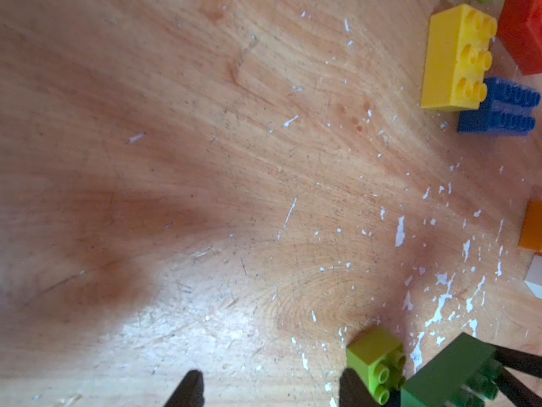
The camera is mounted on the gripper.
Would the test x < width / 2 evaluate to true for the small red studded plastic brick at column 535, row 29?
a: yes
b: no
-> b
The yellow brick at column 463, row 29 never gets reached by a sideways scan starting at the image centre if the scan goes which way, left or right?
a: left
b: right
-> a
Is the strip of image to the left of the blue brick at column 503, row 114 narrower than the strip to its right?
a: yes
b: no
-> b
